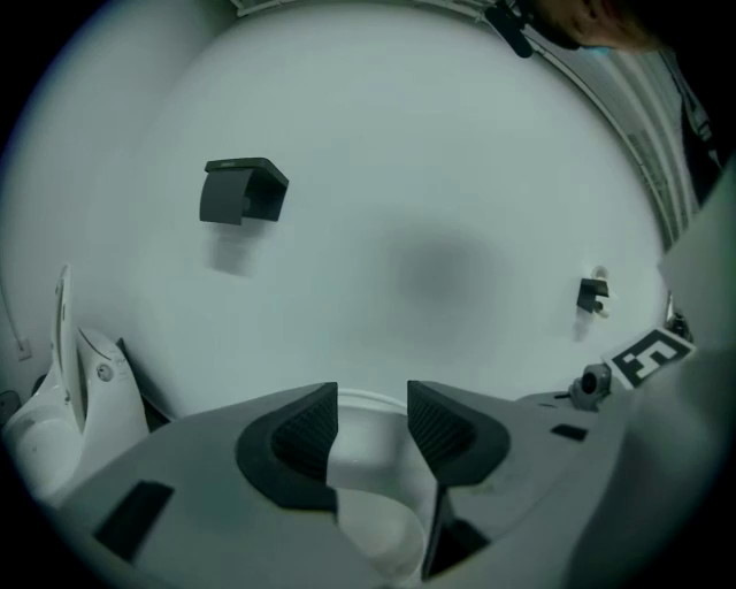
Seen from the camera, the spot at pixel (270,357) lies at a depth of 39.1cm.
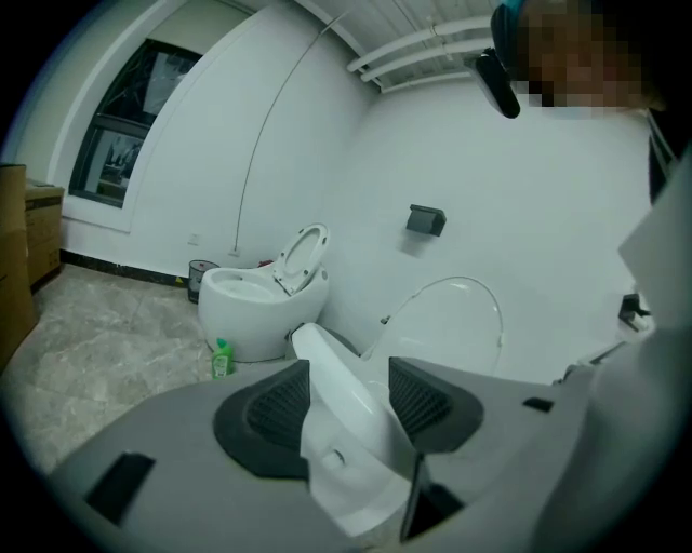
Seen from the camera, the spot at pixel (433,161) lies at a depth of 82.2cm.
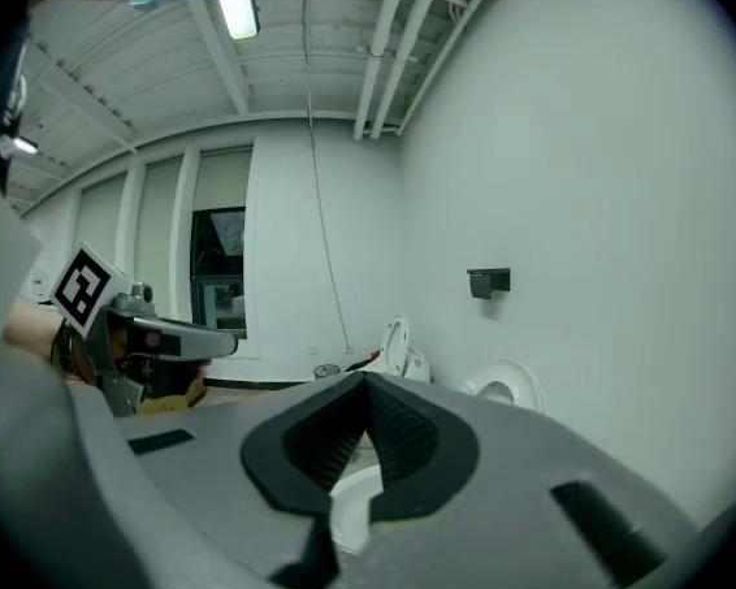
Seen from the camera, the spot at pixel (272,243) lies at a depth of 163.5cm.
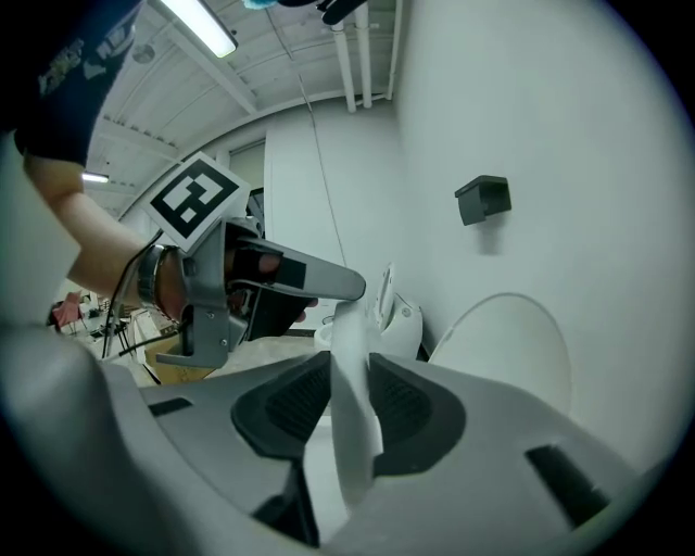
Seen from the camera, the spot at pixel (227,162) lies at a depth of 176.9cm.
